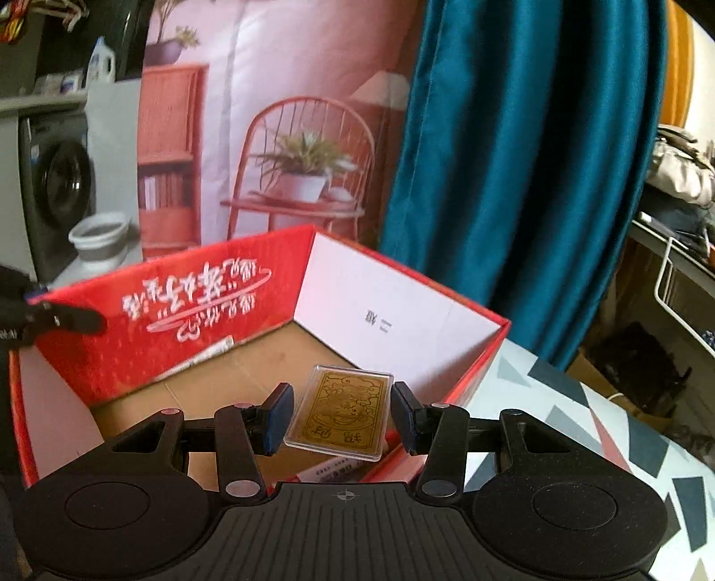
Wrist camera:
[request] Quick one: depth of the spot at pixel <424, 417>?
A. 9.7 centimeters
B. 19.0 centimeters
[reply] A.
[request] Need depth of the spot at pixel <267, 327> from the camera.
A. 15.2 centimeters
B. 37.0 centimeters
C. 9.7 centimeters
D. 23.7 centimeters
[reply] B.
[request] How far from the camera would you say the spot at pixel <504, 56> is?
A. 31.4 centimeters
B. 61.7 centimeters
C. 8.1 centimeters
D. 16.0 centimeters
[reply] A.
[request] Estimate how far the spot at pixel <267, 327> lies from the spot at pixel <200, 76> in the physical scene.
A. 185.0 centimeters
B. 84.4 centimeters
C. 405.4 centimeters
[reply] B.
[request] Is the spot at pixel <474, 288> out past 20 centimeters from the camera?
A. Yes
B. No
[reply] A.
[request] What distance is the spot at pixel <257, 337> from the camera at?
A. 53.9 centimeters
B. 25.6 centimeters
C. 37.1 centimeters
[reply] C.
